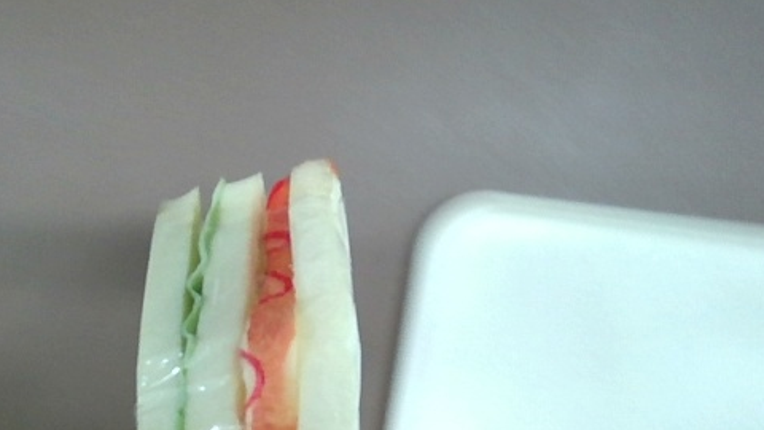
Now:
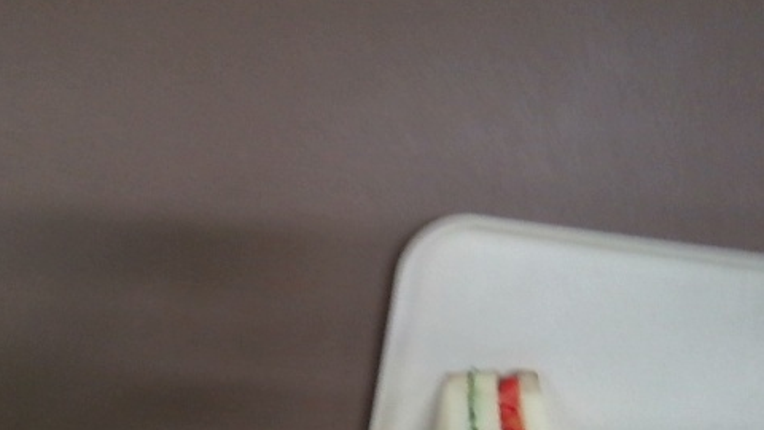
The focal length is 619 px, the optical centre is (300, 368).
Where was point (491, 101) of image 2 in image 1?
[514, 77]
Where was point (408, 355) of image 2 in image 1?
[430, 339]
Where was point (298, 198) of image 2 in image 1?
hidden
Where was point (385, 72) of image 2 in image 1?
[407, 48]
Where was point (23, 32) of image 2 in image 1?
[37, 11]
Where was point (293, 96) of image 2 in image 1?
[313, 74]
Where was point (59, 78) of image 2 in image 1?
[74, 58]
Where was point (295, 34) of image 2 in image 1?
[315, 10]
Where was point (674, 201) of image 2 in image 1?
[701, 178]
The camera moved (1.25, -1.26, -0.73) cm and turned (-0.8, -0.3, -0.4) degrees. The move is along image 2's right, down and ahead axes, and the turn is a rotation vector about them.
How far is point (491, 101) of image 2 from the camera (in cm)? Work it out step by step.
Same point in image 1: (514, 77)
Lens distortion: small
Corrected for the turn = (514, 77) rotated by (0.8, 0.3, 0.4) degrees = (521, 67)
Parallax in y = 67 - 101 = -34 px
Pixels from centre = 67 - 368 = -301 px
Depth = (focal length * move down - pixels from centre * move ahead) / parallax = (619 * (-1.26) - (-301) * (-0.73)) / (-34) = (-779.94 - 219.73) / (-34) = -999.67 / (-34) = 29.4 cm
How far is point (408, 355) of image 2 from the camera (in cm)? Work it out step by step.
Same point in image 1: (430, 339)
Lens distortion: small
Corrected for the turn = (430, 339) rotated by (0.8, 0.3, 0.4) degrees = (434, 331)
Parallax in x = 434 - 408 = 26 px
Pixels from centre = 434 - 300 = 134 px
Depth = (focal length * move right - pixels from centre * move ahead) / parallax = (619 * 1.25 - 134 * (-0.73)) / 26 = (773.75 - (-97.82)) / 26 = 871.57 / 26 = 33.5 cm
